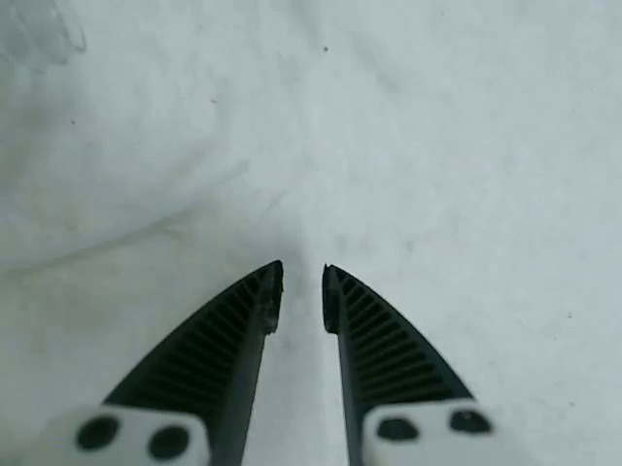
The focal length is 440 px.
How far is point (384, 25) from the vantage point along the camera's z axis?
0.515ft

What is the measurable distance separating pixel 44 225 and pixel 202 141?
61 mm

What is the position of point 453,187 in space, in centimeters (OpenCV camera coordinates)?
(5.2, -1.8, 17.3)

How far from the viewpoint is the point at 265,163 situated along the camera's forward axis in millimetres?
160

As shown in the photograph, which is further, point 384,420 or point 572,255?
point 572,255

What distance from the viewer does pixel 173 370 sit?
0.300ft

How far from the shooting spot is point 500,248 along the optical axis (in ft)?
0.59

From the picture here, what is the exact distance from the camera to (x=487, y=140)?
0.17 metres

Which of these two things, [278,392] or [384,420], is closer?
[384,420]

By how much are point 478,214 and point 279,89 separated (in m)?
0.09

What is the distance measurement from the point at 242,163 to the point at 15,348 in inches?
4.02

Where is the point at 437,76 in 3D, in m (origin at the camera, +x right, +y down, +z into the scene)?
(0.044, -0.059, 0.165)

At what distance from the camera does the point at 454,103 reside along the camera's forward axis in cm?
16.7

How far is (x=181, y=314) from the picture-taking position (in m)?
0.16

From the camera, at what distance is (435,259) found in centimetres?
17.7

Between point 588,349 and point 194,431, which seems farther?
point 588,349

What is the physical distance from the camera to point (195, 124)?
0.15 meters

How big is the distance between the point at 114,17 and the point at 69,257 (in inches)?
3.25

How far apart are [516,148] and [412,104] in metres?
0.05

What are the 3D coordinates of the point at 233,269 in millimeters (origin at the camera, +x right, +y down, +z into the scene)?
(-33, 14, 164)

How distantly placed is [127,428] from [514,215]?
0.516 feet
